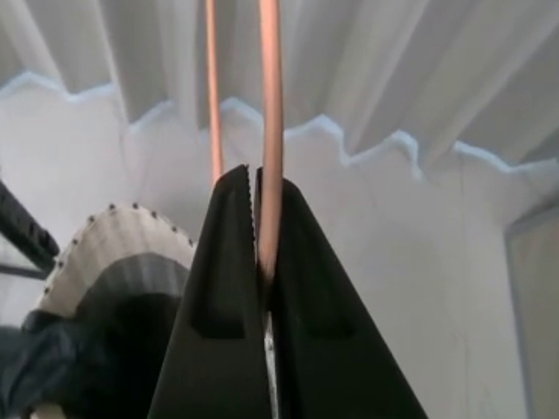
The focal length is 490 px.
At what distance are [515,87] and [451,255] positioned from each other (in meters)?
0.41

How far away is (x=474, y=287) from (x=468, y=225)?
15.9 centimetres

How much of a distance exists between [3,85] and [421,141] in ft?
3.69

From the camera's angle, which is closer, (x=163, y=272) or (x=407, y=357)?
(x=163, y=272)

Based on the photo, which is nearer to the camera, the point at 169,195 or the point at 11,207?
the point at 11,207

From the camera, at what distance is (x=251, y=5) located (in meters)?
0.94

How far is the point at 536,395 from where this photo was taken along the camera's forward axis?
1134 millimetres

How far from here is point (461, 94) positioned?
1.11 meters

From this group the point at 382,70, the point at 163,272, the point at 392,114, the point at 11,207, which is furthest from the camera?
the point at 392,114

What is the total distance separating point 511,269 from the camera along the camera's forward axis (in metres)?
1.27

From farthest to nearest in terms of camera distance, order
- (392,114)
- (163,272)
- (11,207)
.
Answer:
(392,114) → (163,272) → (11,207)

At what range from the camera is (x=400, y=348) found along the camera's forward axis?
116.0cm

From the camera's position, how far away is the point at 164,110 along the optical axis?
1293 millimetres

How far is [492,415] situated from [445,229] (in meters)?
0.43

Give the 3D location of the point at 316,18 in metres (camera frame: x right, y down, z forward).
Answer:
(0.069, -0.363, 0.942)

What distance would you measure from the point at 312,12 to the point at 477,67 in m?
0.36

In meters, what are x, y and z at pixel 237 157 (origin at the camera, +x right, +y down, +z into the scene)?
(-0.112, -0.138, 1.286)

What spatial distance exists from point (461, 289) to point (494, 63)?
52.8cm

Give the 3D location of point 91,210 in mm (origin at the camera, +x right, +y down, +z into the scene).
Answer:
(-465, 2, 1172)

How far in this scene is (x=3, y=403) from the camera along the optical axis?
0.56m

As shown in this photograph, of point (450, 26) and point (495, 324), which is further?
point (495, 324)

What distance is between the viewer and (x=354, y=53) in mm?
1057

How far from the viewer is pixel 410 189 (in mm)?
1316
